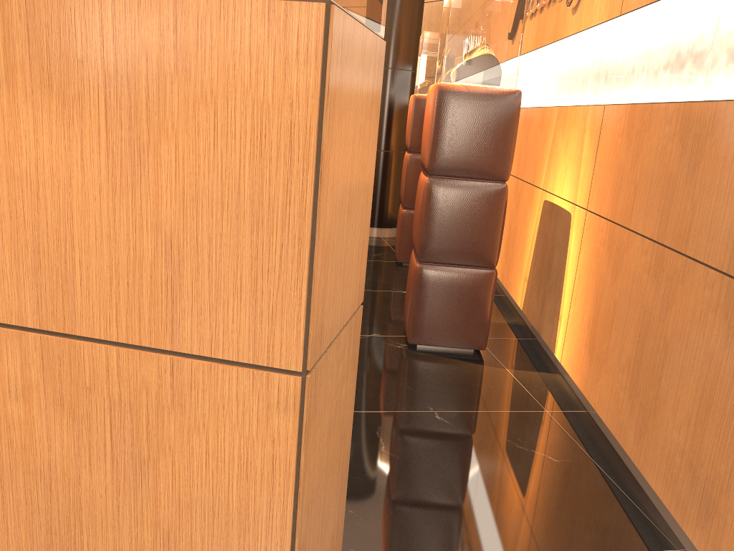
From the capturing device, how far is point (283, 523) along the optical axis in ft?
3.29

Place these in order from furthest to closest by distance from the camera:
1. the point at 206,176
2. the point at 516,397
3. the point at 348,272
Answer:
1. the point at 516,397
2. the point at 348,272
3. the point at 206,176

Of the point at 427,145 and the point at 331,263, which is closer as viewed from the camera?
the point at 331,263

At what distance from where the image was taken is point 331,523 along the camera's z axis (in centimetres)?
129

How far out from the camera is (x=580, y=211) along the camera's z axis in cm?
330

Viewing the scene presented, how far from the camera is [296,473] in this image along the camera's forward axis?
0.98 metres

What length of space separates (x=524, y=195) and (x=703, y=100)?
237 centimetres

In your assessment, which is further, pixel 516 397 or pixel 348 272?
pixel 516 397

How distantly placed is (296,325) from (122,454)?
384 mm

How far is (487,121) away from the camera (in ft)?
11.0

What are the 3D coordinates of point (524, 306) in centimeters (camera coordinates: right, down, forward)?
(105, 21, 426)

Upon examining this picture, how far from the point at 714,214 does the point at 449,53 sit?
1.75 meters

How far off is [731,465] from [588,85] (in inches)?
86.5

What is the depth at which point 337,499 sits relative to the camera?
1.33 meters

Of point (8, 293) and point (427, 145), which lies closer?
point (8, 293)

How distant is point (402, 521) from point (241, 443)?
52.0 inches

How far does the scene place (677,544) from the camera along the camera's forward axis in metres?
2.14

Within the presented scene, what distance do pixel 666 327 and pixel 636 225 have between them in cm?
51

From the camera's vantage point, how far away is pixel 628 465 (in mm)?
2607

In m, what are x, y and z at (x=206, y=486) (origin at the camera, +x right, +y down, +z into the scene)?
(-0.26, 0.34, 1.02)

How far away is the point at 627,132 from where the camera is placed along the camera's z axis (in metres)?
2.77

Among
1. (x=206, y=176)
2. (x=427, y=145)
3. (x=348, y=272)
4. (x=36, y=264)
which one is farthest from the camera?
(x=427, y=145)

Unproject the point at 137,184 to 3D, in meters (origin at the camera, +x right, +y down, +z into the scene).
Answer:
(-0.33, -0.13, 0.92)
